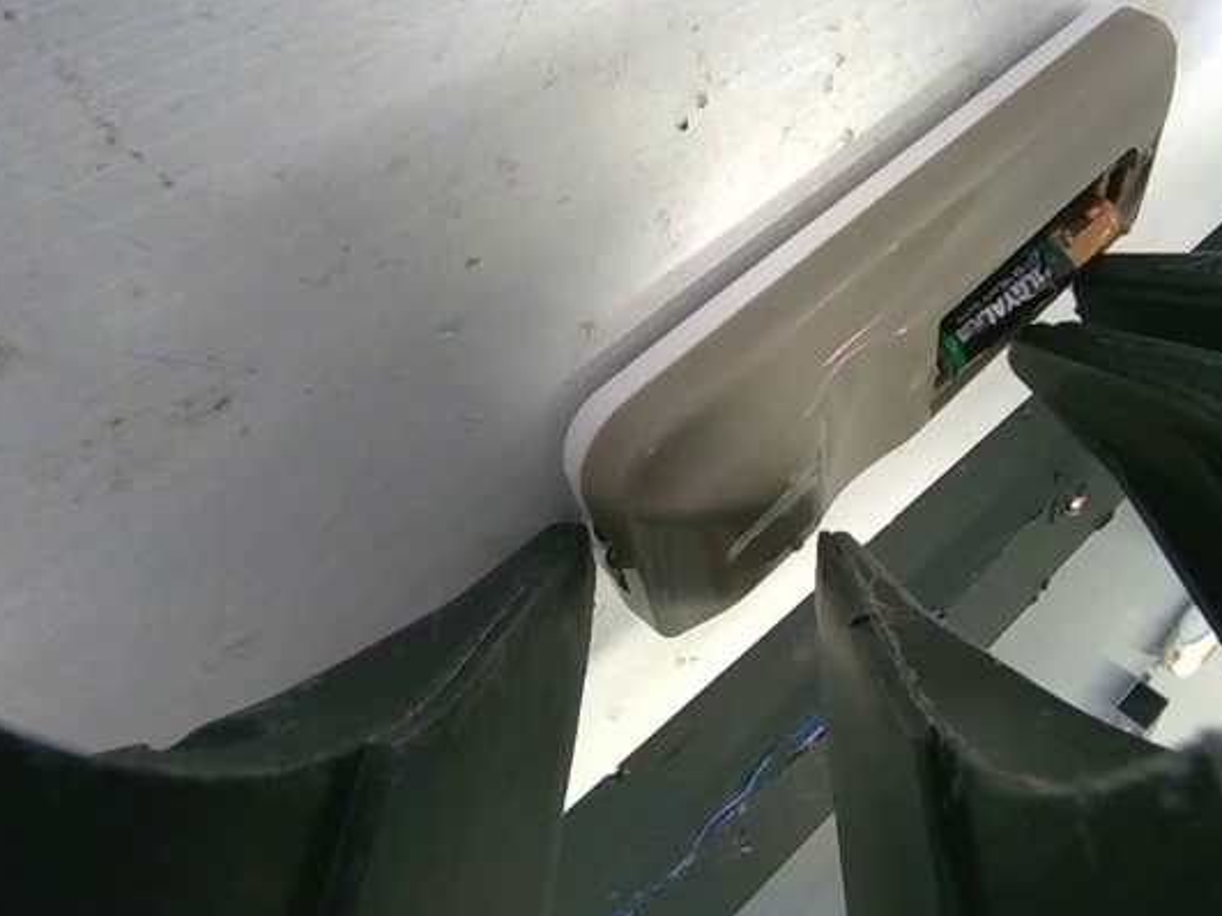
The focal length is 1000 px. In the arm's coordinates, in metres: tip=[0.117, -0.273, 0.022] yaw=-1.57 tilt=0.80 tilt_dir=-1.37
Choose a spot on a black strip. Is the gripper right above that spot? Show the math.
Black strip: at (689, 825)
Spot straight below the gripper: (701, 546)
Offset right in the image ≈ 0.006 m
Offset up in the image ≈ -0.121 m
Image right, in the arm's axes = (cos(yaw), sin(yaw)) = (cos(-1.57), sin(-1.57)) = (0.001, -1.000)
Image up, in the arm's axes = (-sin(yaw), cos(yaw)) = (1.000, 0.001)
Move = offset right × image right + offset up × image up = 0.006 × (0.001, -1.000) + (-0.121) × (1.000, 0.001) = (-0.121, -0.006) m
Goal = tip + move = (0.117, -0.273) + (-0.121, -0.006) = (-0.004, -0.279) m
Distance to move = √((-0.121)² + (-0.006)²) = 0.121 m
Lined up (within 0.02 m)? 0.121 ≥ 0.02, so no
